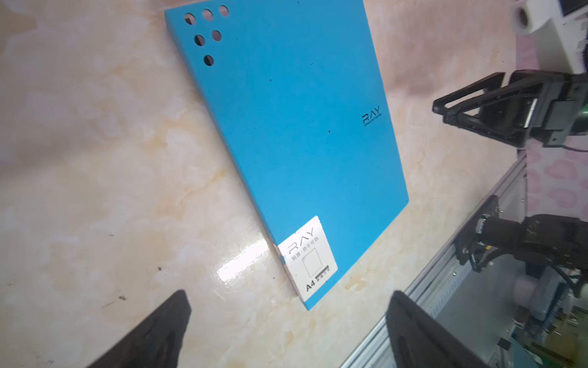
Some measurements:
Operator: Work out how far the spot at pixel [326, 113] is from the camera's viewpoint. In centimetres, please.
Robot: 24.6 centimetres
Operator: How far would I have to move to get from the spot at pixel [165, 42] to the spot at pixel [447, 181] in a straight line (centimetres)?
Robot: 50.1 centimetres
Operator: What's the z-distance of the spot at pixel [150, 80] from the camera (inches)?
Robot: 6.7 inches
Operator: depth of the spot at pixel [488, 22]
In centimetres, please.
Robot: 44.1 centimetres
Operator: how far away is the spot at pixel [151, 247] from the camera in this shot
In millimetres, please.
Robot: 185 millimetres
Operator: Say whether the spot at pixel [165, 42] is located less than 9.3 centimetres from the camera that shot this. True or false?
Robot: false
